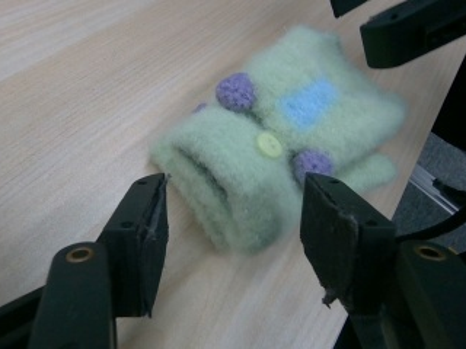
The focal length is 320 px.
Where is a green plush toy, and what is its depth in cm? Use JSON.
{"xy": [300, 119], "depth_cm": 13.4}
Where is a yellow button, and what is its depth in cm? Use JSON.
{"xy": [270, 147], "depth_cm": 12.9}
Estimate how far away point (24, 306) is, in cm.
6.3
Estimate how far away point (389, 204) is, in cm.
17.9
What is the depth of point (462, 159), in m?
1.18
